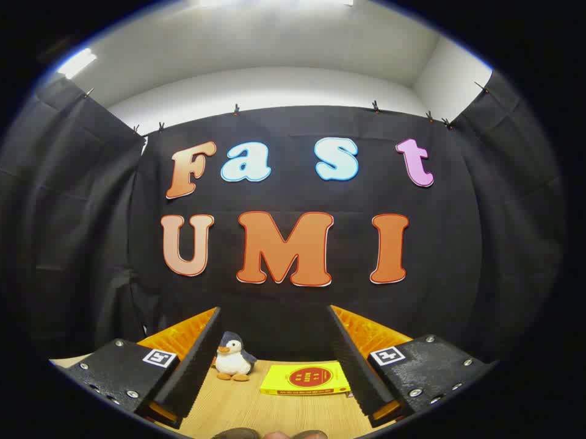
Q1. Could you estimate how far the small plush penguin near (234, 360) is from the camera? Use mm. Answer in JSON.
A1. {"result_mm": 465}

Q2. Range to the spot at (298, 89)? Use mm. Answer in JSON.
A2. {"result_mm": 1011}

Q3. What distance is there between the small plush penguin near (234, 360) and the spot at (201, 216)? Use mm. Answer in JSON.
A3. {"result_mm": 700}

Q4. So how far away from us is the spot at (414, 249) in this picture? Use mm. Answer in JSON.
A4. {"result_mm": 726}

